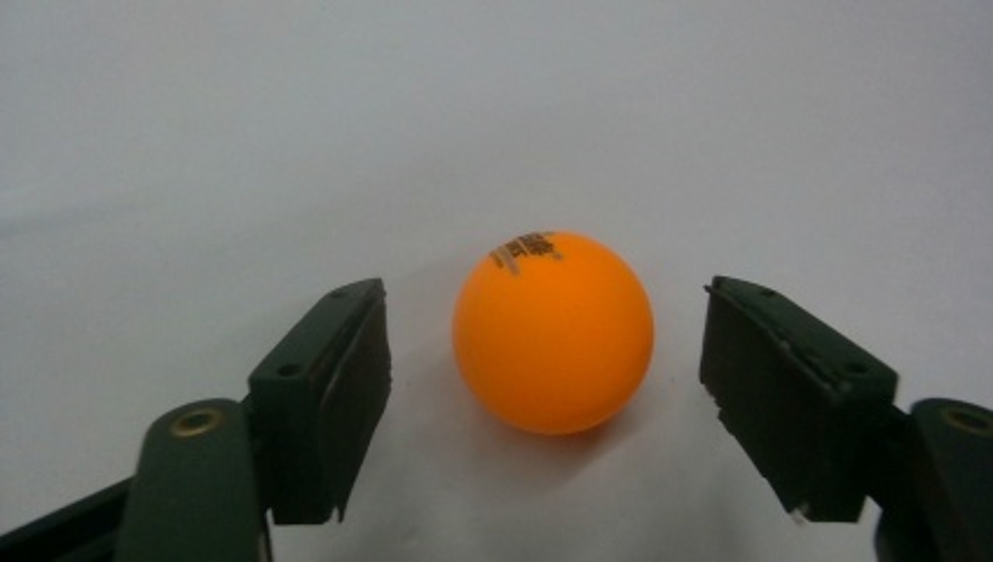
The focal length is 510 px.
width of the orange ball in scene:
37 mm
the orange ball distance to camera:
88 mm
